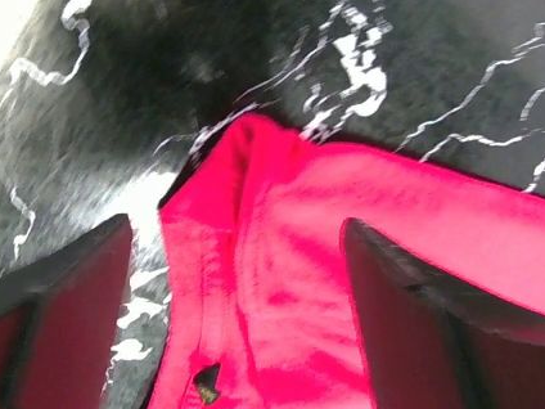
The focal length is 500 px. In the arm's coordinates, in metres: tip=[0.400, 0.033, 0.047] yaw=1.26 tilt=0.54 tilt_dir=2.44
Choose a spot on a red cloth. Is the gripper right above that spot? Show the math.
Red cloth: at (261, 296)
Where the gripper would land: (220, 191)
Error right in the image ≈ 0.015 m
Error up in the image ≈ -0.043 m
Image right, in the arm's axes = (cos(yaw), sin(yaw)) = (cos(1.26), sin(1.26)) = (0.306, 0.952)
Image up, in the arm's axes = (-sin(yaw), cos(yaw)) = (-0.952, 0.306)
Move = error right · image right + error up · image up = 0.015 · (0.306, 0.952) + (-0.043) · (-0.952, 0.306) = (0.046, 0.001) m
Target = tip + move = (0.400, 0.033) + (0.046, 0.001) = (0.446, 0.034) m
Length of the move = √(0.046² + 0.001²) = 0.046 m
Lined up (within 0.02 m)? 0.046 ≥ 0.02, so no
